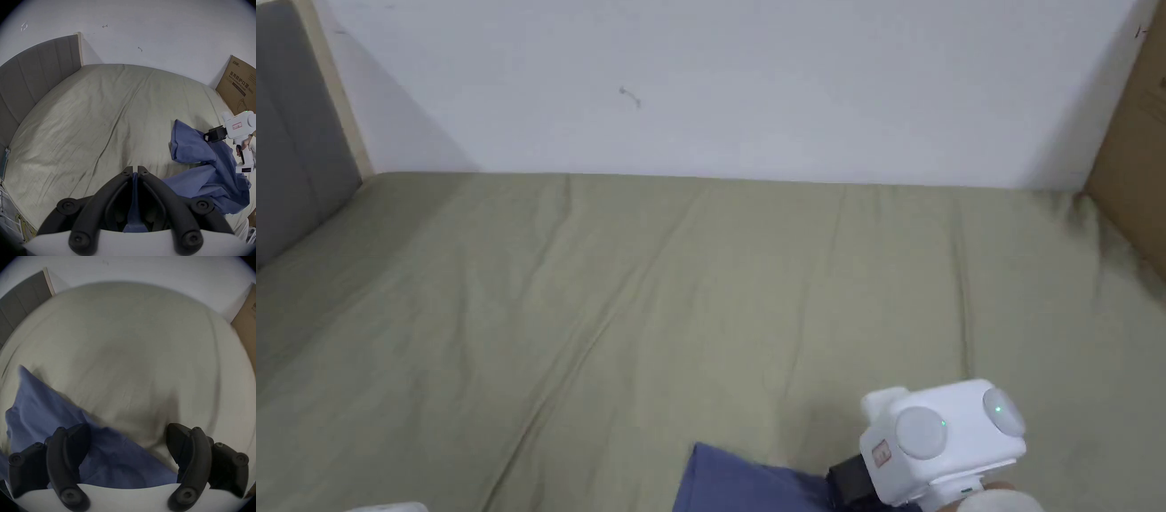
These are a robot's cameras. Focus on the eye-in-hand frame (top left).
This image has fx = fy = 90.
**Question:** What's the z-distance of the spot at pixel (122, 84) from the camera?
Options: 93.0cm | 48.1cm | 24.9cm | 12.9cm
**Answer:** 48.1cm

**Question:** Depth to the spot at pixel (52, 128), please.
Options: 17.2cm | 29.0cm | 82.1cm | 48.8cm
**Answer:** 29.0cm

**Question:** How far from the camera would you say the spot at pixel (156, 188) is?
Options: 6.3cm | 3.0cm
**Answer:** 6.3cm

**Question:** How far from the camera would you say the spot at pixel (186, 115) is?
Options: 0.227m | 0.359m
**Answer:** 0.359m

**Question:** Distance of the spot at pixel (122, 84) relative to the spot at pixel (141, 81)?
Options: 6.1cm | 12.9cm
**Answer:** 12.9cm

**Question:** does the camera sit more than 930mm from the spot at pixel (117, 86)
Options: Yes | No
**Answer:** No

